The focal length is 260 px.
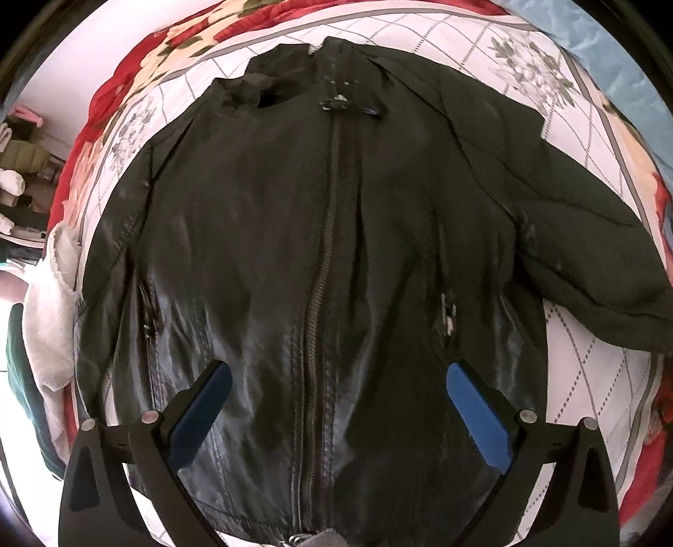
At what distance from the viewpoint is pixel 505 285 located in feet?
0.508

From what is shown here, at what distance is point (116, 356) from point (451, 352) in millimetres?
357

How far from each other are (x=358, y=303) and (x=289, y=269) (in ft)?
0.173

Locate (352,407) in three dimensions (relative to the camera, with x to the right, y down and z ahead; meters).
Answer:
(0.010, 0.085, 0.152)

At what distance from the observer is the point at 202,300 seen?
197 millimetres

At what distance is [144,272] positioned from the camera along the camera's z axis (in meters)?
0.229

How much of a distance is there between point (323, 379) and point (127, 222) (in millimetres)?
295

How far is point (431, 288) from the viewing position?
0.537ft

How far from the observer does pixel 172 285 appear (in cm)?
21.1

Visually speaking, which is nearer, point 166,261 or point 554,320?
point 554,320

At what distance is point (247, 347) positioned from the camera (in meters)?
0.177

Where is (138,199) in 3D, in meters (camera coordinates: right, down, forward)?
(-0.243, -0.094, 0.245)

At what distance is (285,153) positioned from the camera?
20.2 cm

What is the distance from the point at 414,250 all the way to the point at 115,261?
1.087 feet

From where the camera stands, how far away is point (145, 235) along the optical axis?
0.778ft

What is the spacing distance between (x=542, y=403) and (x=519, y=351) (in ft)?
0.155

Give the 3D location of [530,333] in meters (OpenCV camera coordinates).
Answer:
(0.138, 0.041, 0.144)

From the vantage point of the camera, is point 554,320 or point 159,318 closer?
point 554,320

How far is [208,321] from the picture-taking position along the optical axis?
0.192m

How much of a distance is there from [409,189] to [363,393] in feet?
0.466

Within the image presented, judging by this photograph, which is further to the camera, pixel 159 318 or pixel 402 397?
pixel 159 318
